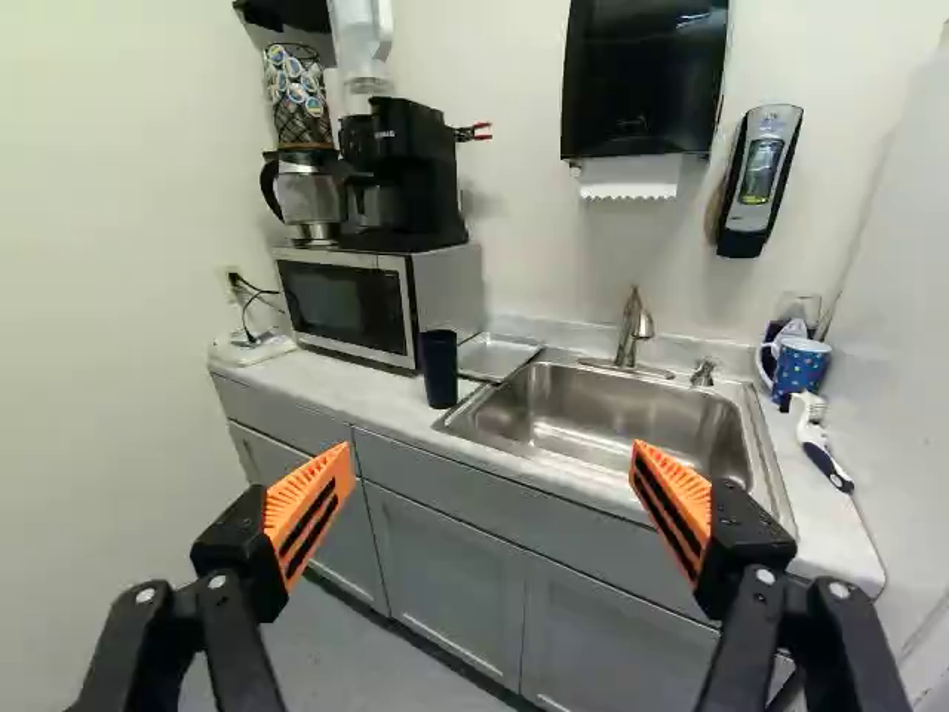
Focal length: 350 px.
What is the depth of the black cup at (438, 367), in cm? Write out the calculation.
True span ≈ 16.9 cm
Opposite edges: (437, 329), (440, 408)
Span in pixels = √((440 − 437)² + (408 − 329)²) = 79 px
Depth = focal length × true span / span in pixels = 350 × 16.9 / 79 = 74.9 cm
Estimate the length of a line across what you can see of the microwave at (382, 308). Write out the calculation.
True span ≈ 56.5 cm
Opposite edges: (288, 311), (484, 305)
Span in pixels = √((484 − 288)² + (311 − 305)²) = 196 px
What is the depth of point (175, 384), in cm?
92.9
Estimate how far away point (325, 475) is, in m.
0.15
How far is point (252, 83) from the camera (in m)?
0.94
